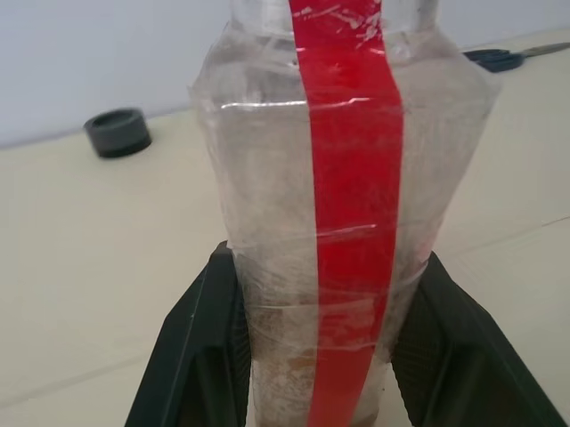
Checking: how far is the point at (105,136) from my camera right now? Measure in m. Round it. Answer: about 0.40 m
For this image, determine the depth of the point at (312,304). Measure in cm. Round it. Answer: about 6 cm
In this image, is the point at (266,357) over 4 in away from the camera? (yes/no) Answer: no
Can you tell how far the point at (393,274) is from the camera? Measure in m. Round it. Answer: about 0.06 m
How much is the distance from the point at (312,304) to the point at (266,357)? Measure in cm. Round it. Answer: about 2 cm
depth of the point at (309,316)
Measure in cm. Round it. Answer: about 6 cm
